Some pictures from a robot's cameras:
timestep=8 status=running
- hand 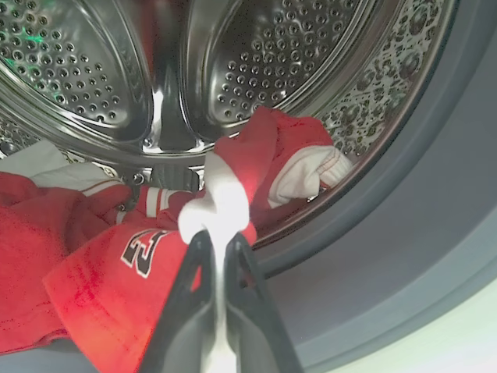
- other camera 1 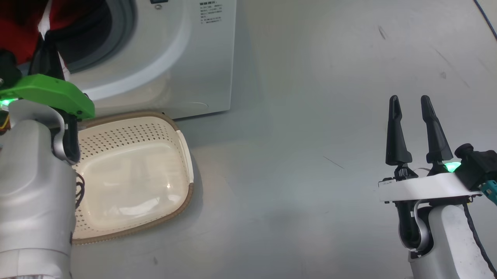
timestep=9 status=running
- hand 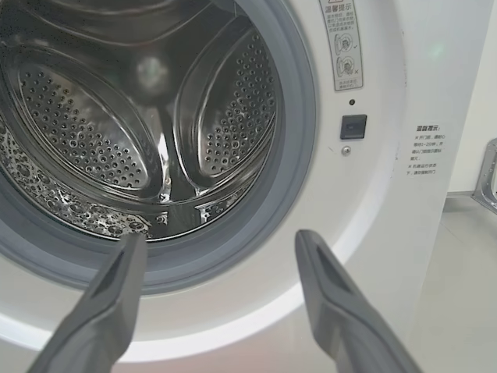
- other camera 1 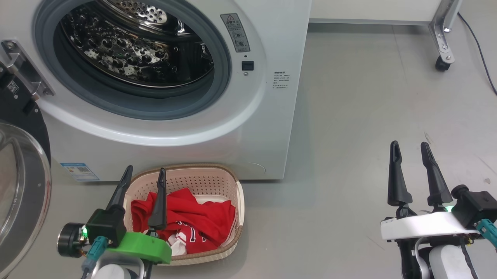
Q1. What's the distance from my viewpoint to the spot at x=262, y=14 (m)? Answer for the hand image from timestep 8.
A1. The camera is 0.407 metres from the spot at x=262, y=14.

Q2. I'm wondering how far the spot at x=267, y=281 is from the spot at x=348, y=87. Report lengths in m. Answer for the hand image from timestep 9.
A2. Close to 0.178 metres.

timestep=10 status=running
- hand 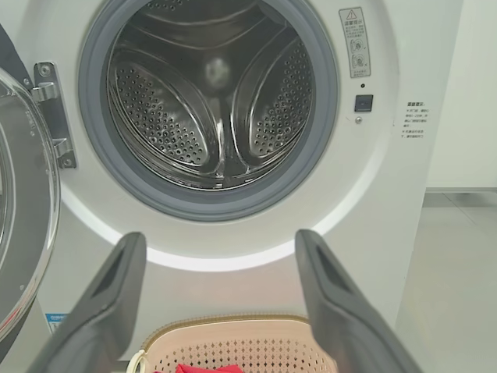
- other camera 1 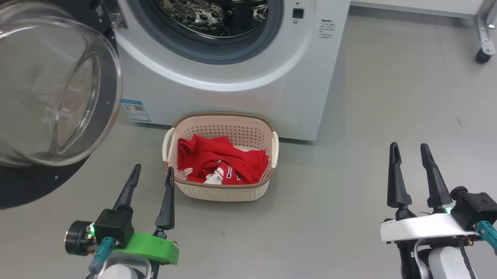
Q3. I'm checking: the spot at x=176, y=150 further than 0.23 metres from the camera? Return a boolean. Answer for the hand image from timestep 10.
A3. True

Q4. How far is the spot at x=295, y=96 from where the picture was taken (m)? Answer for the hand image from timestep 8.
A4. 0.461 metres, roughly.

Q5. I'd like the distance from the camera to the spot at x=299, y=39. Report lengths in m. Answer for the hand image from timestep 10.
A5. About 0.443 metres from the camera.

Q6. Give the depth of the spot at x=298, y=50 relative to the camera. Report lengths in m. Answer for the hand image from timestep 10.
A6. The camera is 0.445 metres from the spot at x=298, y=50.

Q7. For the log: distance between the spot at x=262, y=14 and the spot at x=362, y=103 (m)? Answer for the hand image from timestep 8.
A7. Just about 0.141 metres.

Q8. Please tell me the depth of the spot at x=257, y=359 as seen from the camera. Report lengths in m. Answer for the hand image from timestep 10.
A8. 0.584 metres.

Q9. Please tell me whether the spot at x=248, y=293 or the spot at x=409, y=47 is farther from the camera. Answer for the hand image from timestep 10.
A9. That would be the spot at x=248, y=293.

